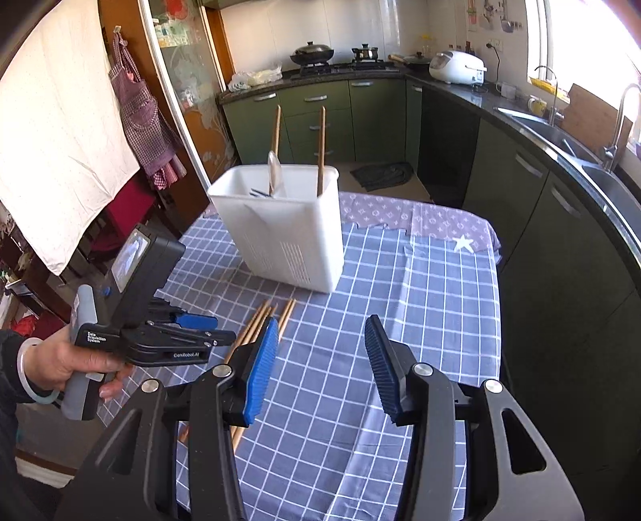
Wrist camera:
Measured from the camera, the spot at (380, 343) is 93 mm away.
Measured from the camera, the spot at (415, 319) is 290 mm away.
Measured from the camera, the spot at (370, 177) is 1757 mm away.
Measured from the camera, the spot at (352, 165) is 1851 mm away.
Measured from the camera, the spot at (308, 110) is 1455 mm away.
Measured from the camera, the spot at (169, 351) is 163 mm away.
